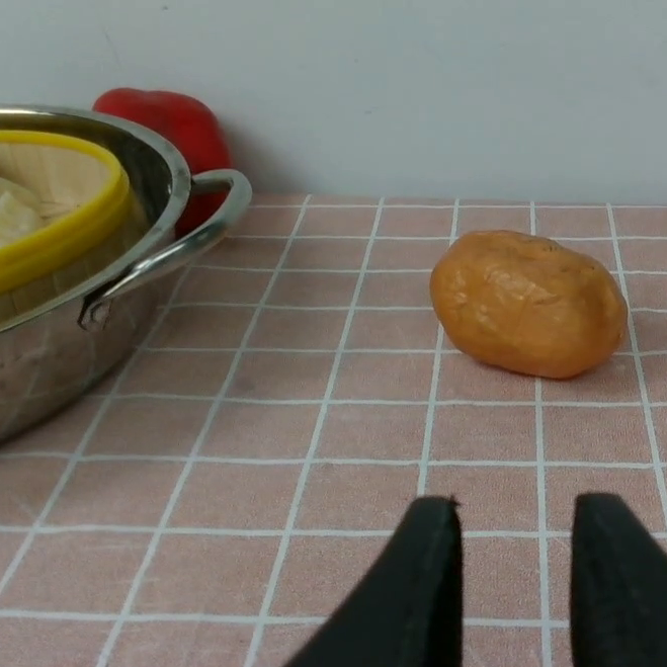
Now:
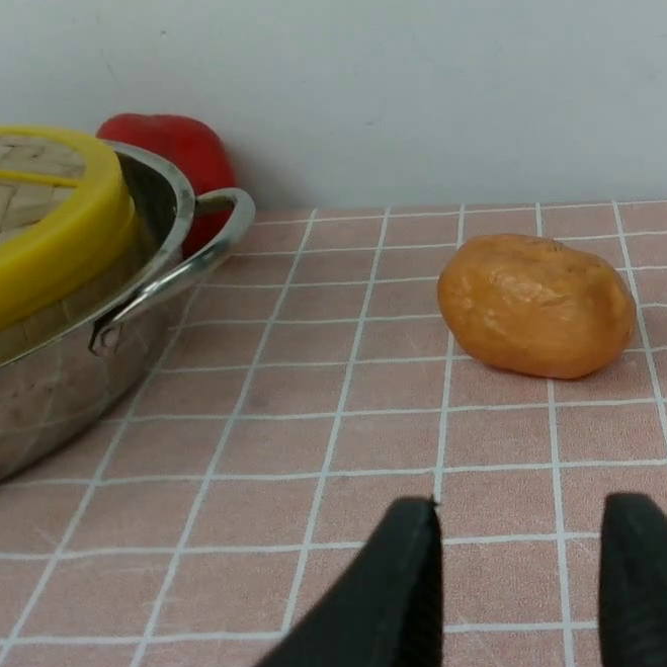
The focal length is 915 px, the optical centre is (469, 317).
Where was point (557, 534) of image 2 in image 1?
[539, 533]
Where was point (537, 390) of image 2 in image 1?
[525, 388]
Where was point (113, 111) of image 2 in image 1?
[110, 85]
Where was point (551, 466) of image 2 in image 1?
[535, 464]
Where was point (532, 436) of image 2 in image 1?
[518, 434]
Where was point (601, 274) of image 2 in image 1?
[595, 276]
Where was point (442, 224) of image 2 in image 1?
[436, 217]
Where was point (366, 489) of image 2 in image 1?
[350, 478]
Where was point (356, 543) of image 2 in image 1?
[340, 531]
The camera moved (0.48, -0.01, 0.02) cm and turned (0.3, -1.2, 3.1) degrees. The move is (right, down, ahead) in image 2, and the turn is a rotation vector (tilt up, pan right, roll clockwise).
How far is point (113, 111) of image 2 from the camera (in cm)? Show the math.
Same point in image 1: (110, 85)
Lens distortion: small
Corrected for the turn = (110, 85) rotated by (-0.3, 1.2, -3.1) degrees = (121, 111)
Parallax in x = 121 - 113 = 8 px, too small to triangulate
Depth ~ 52.2 cm
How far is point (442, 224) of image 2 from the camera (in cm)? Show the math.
Same point in image 1: (436, 217)
Lens distortion: small
Corrected for the turn = (436, 217) rotated by (-0.3, 1.2, -3.1) degrees = (450, 223)
Parallax in x = 450 - 442 = 8 px, too small to triangulate
Depth ~ 50.2 cm
